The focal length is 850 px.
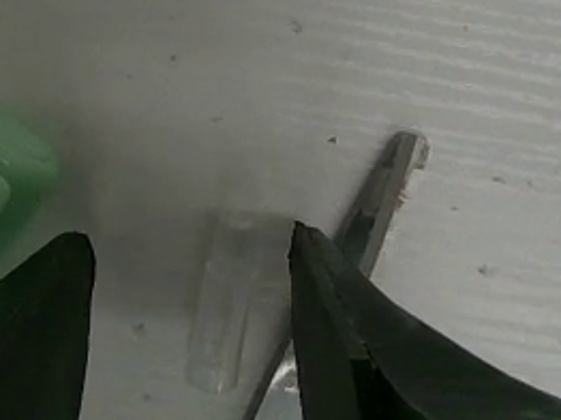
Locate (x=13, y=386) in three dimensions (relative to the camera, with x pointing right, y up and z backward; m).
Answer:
(-0.029, -0.019, -0.091)

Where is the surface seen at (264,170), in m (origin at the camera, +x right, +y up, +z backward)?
(-0.003, 0.007, -0.148)

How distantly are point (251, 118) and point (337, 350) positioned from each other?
59mm

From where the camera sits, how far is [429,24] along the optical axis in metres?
0.14

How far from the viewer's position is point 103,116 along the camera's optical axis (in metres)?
0.14

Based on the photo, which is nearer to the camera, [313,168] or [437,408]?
[437,408]

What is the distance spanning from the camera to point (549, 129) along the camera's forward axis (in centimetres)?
14.7

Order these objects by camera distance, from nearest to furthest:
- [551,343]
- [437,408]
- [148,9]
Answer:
[437,408] < [148,9] < [551,343]

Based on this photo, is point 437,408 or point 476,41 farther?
point 476,41

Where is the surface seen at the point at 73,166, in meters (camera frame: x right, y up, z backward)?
(-0.036, 0.008, -0.147)

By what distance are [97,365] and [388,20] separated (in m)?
0.08

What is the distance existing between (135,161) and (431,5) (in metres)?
0.06

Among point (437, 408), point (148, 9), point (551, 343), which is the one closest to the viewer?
point (437, 408)

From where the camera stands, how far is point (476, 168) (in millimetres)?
149

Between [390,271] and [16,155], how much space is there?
0.227 feet

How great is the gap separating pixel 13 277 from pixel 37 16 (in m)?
0.05

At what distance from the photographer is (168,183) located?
0.15 metres

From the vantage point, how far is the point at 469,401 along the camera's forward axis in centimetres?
7.7

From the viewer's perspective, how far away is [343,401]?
0.260ft

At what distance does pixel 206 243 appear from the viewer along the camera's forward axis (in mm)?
153

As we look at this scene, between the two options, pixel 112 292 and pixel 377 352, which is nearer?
pixel 377 352

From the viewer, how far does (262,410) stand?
16.4 centimetres

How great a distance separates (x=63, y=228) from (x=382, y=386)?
8.6 centimetres
